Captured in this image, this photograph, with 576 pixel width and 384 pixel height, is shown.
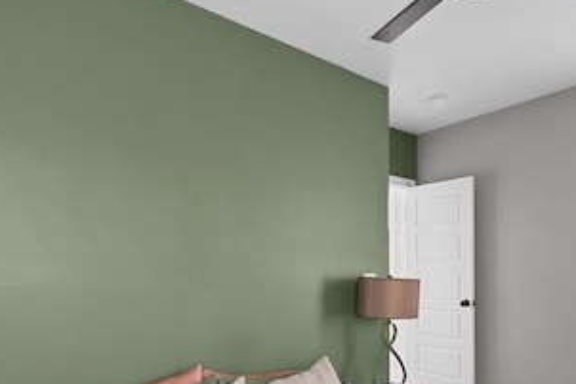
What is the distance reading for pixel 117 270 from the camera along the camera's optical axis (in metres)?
2.54

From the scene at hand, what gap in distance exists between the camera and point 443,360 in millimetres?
4231

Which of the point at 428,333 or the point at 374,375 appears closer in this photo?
the point at 374,375

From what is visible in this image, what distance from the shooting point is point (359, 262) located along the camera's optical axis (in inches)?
134

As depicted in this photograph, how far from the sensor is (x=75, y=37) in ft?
8.56

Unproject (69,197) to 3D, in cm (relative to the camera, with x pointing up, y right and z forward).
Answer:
(-6, -93, 248)

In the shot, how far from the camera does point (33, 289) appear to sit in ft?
7.68

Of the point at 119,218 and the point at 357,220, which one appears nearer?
the point at 119,218

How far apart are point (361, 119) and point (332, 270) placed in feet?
3.74

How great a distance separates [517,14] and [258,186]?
1.80 metres

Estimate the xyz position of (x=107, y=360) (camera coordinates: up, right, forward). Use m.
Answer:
(-0.81, -0.82, 2.44)

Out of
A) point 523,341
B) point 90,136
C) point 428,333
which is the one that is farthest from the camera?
point 428,333

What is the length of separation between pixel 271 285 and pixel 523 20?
2162 mm

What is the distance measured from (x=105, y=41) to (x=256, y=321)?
1.61 metres

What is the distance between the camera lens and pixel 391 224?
5098 millimetres

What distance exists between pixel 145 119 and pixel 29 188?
2.02 ft

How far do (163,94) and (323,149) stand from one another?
1049mm

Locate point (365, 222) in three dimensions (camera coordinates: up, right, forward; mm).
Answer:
(-231, 587, 3471)

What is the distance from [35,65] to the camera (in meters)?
2.50

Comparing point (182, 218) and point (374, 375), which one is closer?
point (182, 218)

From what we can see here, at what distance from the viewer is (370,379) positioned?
328cm

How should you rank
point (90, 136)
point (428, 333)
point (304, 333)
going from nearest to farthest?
point (90, 136), point (304, 333), point (428, 333)

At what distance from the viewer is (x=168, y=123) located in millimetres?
2782
